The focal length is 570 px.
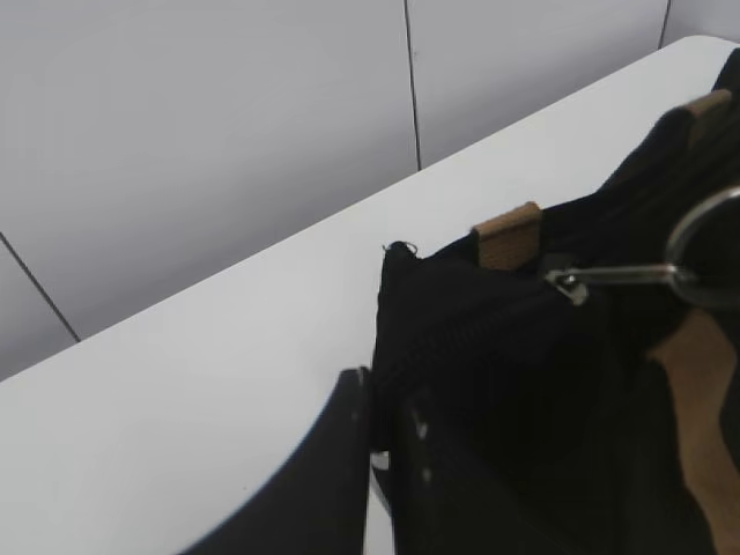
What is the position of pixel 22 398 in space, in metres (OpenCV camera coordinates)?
(-0.246, 0.096, 0.401)

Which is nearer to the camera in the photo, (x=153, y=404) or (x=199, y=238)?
(x=153, y=404)

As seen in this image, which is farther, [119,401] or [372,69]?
[372,69]

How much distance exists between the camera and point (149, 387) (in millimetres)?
388

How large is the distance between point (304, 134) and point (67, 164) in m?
0.220

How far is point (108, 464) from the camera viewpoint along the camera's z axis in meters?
0.343

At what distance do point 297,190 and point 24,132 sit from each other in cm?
25.7

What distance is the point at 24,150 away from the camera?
448 millimetres

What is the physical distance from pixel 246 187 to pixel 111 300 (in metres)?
0.171

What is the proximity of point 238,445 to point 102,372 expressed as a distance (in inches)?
5.30

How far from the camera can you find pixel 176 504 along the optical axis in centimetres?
31.6

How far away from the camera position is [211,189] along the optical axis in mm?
557

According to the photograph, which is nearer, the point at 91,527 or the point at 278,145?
the point at 91,527

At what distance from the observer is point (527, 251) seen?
0.761ft

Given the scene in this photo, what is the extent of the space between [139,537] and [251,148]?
362mm

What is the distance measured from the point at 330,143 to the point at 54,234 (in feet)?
0.904

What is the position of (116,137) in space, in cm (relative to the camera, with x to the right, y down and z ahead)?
(-21.8, -10.5, 48.3)

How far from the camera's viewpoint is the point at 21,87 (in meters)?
0.425

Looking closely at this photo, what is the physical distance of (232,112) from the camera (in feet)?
1.739

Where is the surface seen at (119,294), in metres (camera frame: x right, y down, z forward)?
(-0.249, 0.032, 0.559)

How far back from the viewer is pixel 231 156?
0.552 meters
